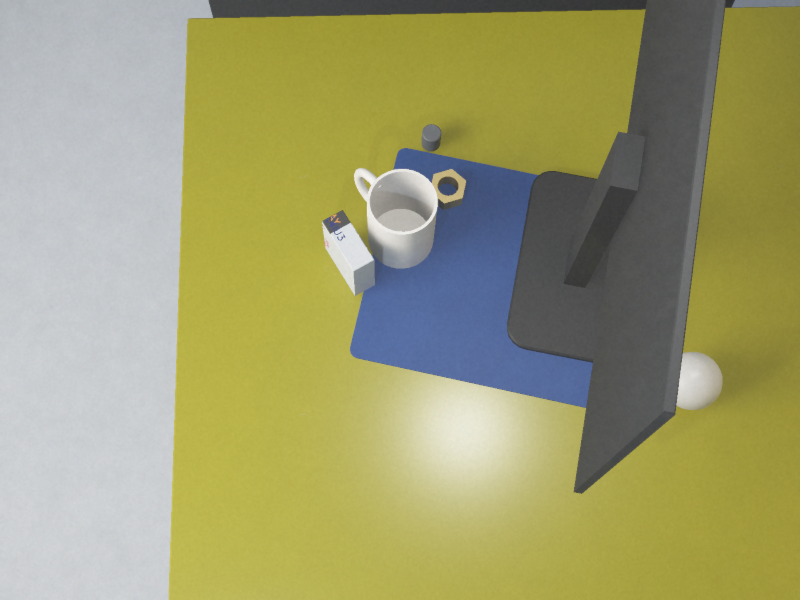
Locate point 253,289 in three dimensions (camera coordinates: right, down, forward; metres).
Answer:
(-0.166, -0.012, 1.248)

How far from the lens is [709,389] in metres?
1.160

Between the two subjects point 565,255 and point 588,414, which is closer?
point 588,414

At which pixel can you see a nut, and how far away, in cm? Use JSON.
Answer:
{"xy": [451, 180], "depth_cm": 128.0}

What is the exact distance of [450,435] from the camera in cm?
119.9

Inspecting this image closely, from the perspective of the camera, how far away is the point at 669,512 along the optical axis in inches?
46.30

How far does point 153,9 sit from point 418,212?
4.235ft

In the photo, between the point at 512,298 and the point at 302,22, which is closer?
the point at 512,298

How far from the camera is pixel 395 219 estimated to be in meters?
1.271

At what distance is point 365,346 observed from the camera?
1227 mm

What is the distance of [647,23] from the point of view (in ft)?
3.794

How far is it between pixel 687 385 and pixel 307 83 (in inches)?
22.50

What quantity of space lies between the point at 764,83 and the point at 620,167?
17.71 inches

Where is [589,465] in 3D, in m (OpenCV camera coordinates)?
(0.166, 0.145, 0.965)

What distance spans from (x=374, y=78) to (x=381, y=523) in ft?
1.751

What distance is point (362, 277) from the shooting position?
3.939ft

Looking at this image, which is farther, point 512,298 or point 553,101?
point 553,101

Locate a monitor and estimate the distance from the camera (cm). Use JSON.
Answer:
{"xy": [642, 234], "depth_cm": 92.0}

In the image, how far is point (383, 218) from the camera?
4.170ft
